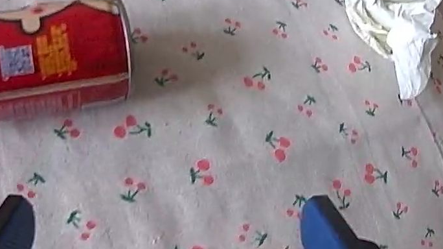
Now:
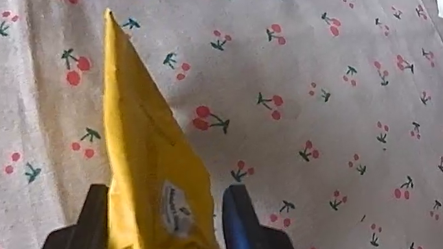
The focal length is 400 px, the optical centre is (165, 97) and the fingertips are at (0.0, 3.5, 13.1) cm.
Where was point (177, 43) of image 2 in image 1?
[83, 198]
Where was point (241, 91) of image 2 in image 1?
[154, 246]
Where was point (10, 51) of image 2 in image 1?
out of view
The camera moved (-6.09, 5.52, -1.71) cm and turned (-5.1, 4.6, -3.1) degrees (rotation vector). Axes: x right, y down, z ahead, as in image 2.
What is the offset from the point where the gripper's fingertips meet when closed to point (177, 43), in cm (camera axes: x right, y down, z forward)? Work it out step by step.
Same point in image 1: (83, 198)
Lens distortion: small
Without the rotation = (83, 198) rotated by (5.1, -4.6, 3.1) degrees = (46, 157)
Disparity in x = 46 − 177 = -131 px
Pixels from centre = 46 − 165 = -119 px
Depth = (focal length × move right − pixels from centre × move ahead) ÷ disparity = (400 × (-6.09) − (-119) × (-1.71)) ÷ (-131) = (-2436 − 203.49) ÷ (-131) = -2639.49 ÷ (-131) = 20.1 cm
Right of the camera = (x − centre x) × depth ÷ focal length = (177 − 165) × 20.1 ÷ 400 = 0.6 cm
Down from the camera = (y − centre y) × depth ÷ focal length = (43 − 97) × 20.1 ÷ 400 = -2.7 cm
Offset = (right, down, depth) − fingertips = (0.6, -2.7, 20.1) − (0.0, 3.5, 13.1) = (0.6, -6.2, 7.0) cm
Between the fingers? no
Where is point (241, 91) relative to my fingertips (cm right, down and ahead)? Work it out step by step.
Same point in image 1: (154, 246)
Lens distortion: small
Without the rotation = (154, 246) rotated by (5.1, -4.6, 3.1) degrees = (116, 206)
Disparity in x = 116 − 241 = -125 px
Pixels from centre = 116 − 165 = -49 px
Depth = (focal length × move right − pixels from centre × move ahead) ÷ disparity = (400 × (-6.09) − (-49) × (-1.71)) ÷ (-125) = (-2436 − 83.79) ÷ (-125) = -2519.79 ÷ (-125) = 20.2 cm
Right of the camera = (x − centre x) × depth ÷ focal length = (241 − 165) × 20.2 ÷ 400 = 3.8 cm
Down from the camera = (y − centre y) × depth ÷ focal length = (91 − 97) × 20.2 ÷ 400 = -0.3 cm
Offset = (right, down, depth) − fingertips = (3.8, -0.3, 20.2) − (0.0, 3.5, 13.1) = (3.8, -3.8, 7.1) cm
Between the fingers? no
